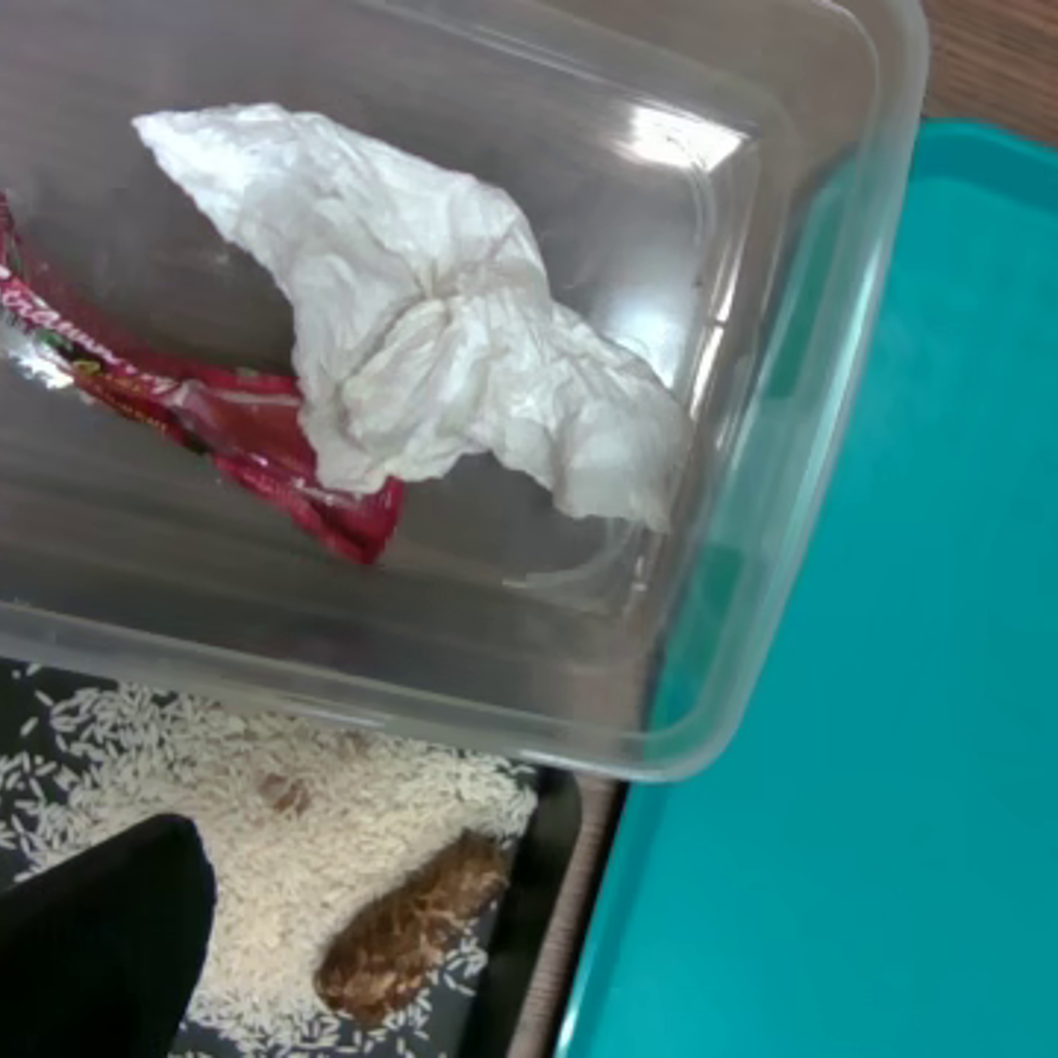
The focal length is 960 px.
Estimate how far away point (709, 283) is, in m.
0.305
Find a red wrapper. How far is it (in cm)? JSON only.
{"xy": [227, 409], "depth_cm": 25.5}
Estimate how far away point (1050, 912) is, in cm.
35.9
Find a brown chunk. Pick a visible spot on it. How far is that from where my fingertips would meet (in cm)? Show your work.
Where the fingertips would meet: at (659, 869), depth ~ 9.5 cm
Brown chunk: at (383, 956), depth ~ 30.2 cm
Ahead = object depth - fingertip depth = 30.2 - 9.5 = 20.7 cm
Right of the fingertips ~ -9.0 cm
Down from the fingertips ~ 10.2 cm
Straight-line distance = sqrt(ahead**2 + right**2 + down**2) = sqrt(20.7**2 + (-9.0)**2 + 10.2**2) = 24.8 cm
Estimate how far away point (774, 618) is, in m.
0.216
